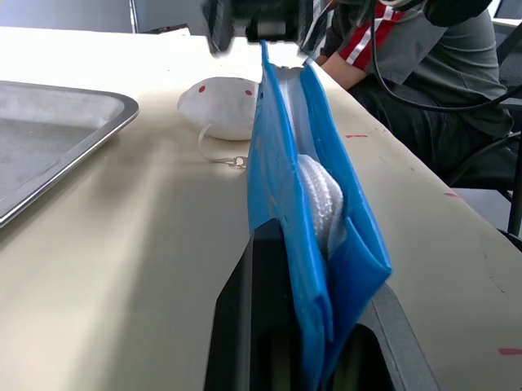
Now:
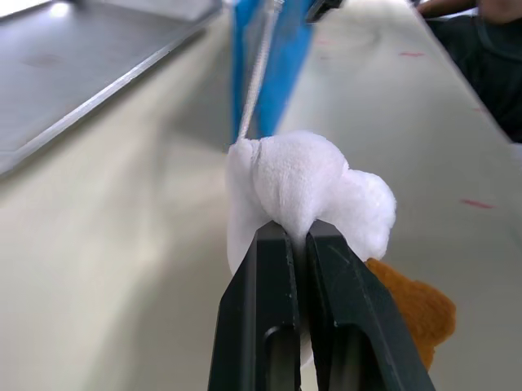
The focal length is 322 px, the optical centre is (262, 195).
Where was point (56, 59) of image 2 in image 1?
out of view
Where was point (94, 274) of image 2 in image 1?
out of view
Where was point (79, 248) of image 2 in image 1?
out of view
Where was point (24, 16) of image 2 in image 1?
out of view
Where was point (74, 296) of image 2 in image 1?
out of view
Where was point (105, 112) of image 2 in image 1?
out of view
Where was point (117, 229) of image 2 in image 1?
out of view
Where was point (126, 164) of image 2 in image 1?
out of view
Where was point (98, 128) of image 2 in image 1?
out of view
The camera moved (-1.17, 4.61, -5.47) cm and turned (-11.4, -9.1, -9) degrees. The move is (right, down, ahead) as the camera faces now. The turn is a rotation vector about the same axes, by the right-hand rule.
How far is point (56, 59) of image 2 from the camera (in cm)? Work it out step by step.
Match in image 1: out of view, so can't triangulate
Estimated depth ~ 26.6 cm
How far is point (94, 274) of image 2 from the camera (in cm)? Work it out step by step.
Match in image 1: out of view, so can't triangulate
Estimated depth ~ 13.4 cm
